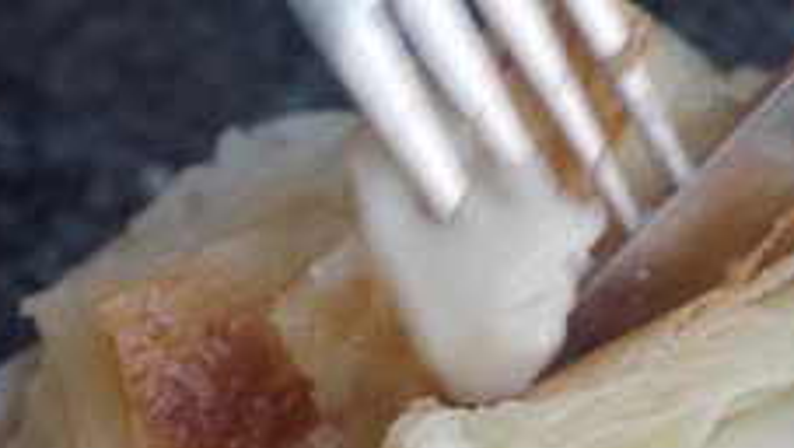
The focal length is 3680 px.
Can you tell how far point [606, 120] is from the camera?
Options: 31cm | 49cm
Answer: 31cm
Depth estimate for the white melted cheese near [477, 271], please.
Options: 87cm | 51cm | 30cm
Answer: 30cm
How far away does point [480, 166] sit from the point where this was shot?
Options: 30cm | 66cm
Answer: 30cm
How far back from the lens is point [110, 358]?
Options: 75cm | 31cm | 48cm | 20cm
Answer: 31cm
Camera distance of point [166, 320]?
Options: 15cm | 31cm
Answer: 31cm
